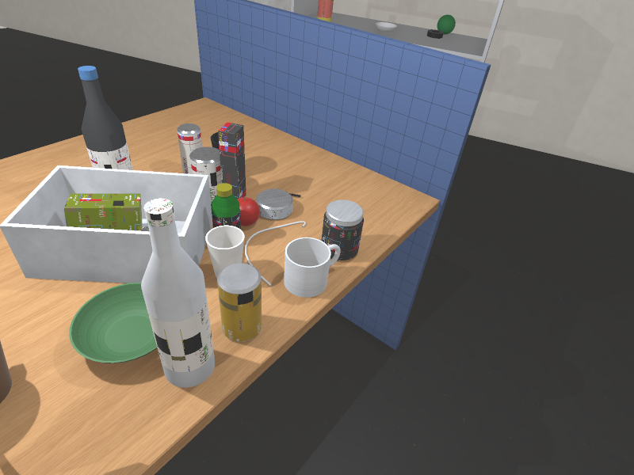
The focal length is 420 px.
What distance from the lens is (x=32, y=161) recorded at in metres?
1.068

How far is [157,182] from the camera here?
0.856m

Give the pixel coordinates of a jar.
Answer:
(343, 227)

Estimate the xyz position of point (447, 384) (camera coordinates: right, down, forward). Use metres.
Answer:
(0.428, 0.483, 1.373)

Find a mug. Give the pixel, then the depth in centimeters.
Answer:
(308, 276), 74.2 centimeters

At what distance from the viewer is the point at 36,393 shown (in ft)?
1.951

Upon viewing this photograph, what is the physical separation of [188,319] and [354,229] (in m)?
0.385

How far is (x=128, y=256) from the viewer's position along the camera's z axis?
0.727 metres

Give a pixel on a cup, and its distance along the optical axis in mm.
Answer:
(225, 241), 794 mm

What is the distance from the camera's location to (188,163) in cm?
101.7

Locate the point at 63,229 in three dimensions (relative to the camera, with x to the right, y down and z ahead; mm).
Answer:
(-420, -14, 691)

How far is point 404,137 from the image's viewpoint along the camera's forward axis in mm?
1052

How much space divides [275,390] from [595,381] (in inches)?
42.82

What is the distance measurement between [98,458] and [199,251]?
0.383 m

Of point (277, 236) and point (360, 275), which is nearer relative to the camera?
point (360, 275)

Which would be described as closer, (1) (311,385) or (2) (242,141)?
(2) (242,141)

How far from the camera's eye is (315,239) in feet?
2.589

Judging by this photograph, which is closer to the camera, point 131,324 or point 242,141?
point 131,324

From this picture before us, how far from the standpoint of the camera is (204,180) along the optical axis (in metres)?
0.839

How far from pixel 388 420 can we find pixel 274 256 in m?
0.720
